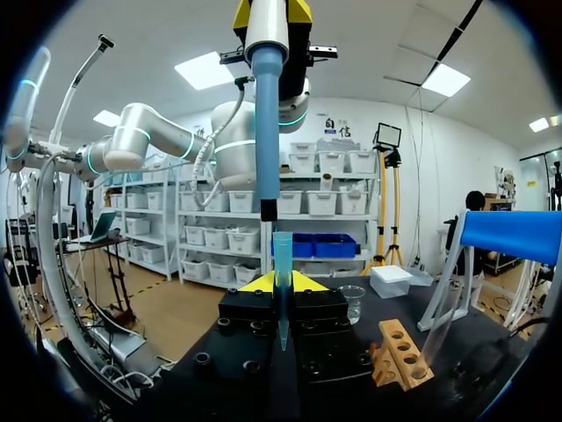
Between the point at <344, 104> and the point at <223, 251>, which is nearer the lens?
The point at <223, 251>.
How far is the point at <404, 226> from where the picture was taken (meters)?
2.13 meters.
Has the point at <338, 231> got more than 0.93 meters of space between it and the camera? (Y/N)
Y.
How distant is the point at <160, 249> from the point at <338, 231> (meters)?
2.67 meters.
